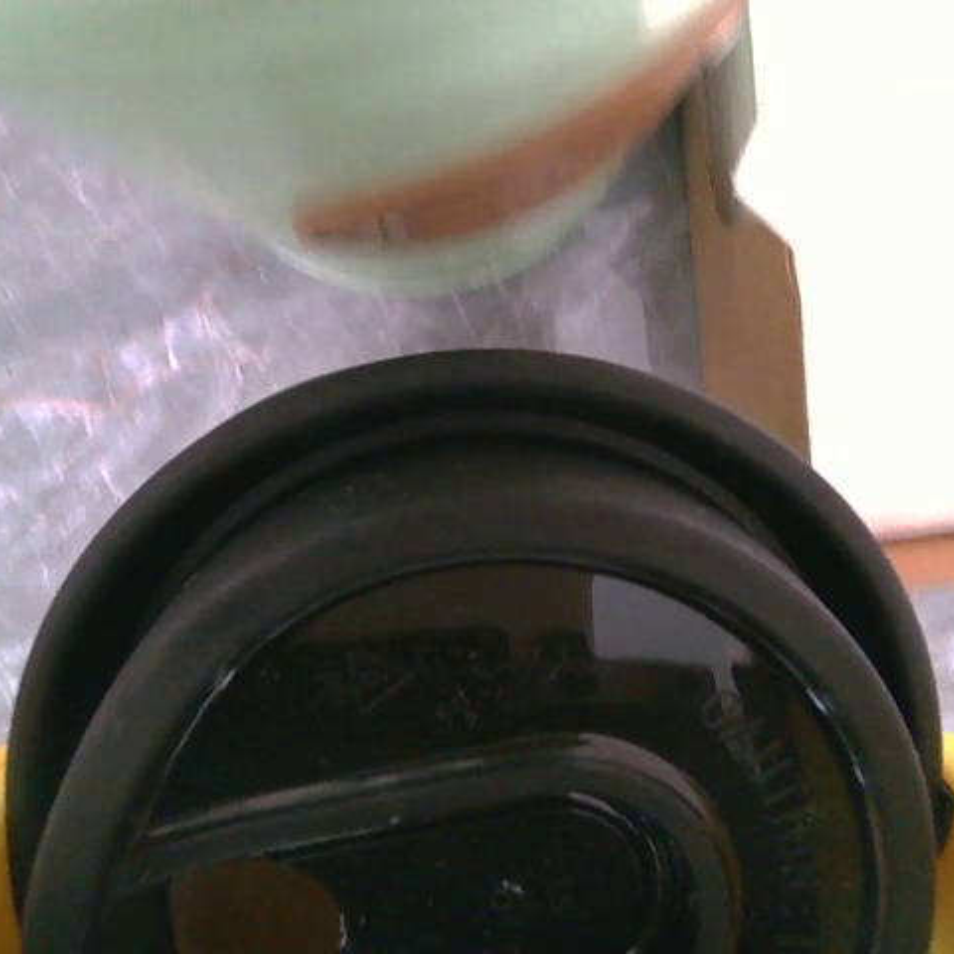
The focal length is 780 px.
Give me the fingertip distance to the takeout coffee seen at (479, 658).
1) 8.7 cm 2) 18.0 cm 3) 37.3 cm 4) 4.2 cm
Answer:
4) 4.2 cm
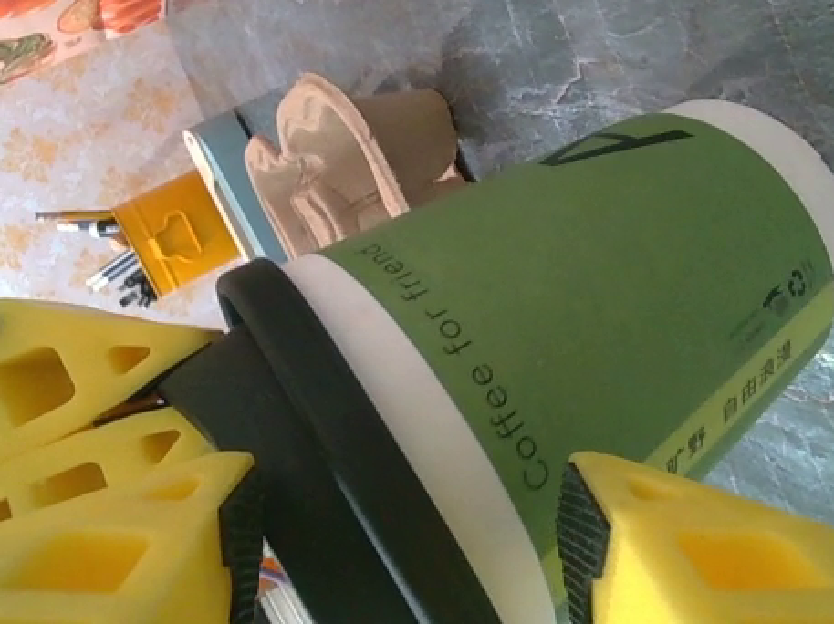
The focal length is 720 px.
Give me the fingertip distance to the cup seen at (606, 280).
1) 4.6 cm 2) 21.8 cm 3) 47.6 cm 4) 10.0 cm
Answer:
1) 4.6 cm
